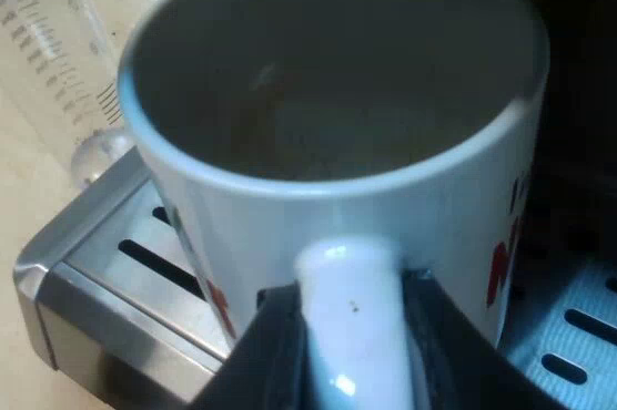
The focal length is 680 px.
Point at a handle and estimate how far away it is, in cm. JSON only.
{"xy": [349, 277], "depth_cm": 11.1}
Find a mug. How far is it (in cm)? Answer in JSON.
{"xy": [331, 100], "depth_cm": 18.9}
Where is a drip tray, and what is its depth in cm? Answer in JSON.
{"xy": [607, 325], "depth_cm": 19.4}
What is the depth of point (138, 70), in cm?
14.5
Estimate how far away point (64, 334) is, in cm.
22.1
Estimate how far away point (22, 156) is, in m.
0.34
